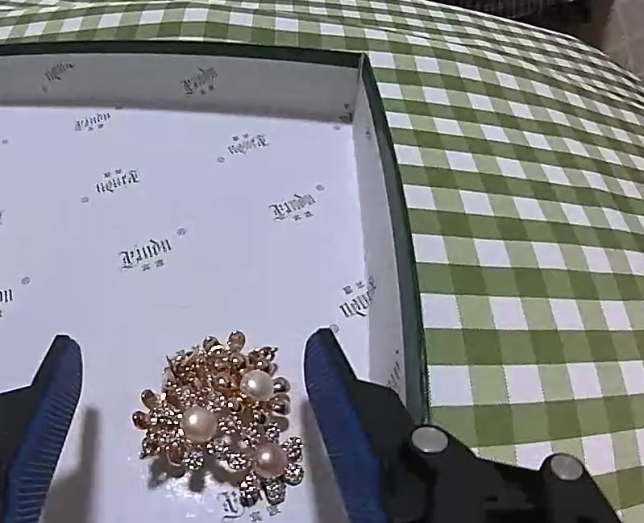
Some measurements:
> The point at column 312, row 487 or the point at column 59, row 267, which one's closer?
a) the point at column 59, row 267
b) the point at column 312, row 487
b
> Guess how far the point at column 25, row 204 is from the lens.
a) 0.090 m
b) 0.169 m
b
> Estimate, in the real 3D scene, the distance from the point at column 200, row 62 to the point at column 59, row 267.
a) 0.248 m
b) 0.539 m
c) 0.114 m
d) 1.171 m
c
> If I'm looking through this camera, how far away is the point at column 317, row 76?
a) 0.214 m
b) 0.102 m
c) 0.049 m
a
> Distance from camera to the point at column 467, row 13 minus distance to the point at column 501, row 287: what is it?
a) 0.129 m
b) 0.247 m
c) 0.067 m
b
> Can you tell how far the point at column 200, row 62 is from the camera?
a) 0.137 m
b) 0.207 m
b
